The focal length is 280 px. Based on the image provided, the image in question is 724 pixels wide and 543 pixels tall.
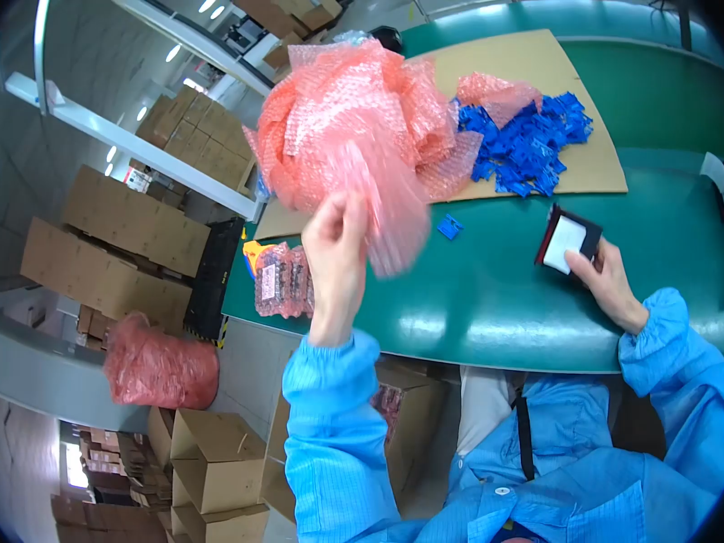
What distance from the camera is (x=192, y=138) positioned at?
6.481 ft

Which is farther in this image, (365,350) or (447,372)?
(447,372)

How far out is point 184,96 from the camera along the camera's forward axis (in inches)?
66.56

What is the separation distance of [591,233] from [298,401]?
1.245 feet

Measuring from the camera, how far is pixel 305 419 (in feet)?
0.97

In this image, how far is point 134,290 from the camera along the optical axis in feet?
6.42

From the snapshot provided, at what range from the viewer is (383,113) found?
1.275 feet

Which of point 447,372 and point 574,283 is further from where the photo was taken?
point 447,372

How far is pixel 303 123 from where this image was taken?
43.1 centimetres

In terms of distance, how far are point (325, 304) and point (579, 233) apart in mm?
279

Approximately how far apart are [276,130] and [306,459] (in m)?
0.56

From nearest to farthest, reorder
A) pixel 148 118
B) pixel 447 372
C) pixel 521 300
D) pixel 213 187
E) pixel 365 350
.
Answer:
pixel 365 350 < pixel 521 300 < pixel 213 187 < pixel 447 372 < pixel 148 118

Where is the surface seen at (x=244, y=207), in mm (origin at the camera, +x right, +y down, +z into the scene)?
(-338, -186, 744)

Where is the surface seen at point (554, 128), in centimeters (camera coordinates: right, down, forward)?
(32.4, -23.7, 33.9)

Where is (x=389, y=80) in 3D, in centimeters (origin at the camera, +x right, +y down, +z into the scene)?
(4.9, -31.9, 38.6)

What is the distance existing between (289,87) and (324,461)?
0.66 meters

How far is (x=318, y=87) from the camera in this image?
40.2cm

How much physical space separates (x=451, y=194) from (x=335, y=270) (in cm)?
28.1

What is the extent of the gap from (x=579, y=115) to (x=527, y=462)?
605 mm

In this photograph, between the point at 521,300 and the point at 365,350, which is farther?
the point at 521,300

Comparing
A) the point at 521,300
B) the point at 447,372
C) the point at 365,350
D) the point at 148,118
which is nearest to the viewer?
the point at 365,350

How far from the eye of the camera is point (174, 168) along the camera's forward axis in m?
0.56

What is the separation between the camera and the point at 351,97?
0.40 m
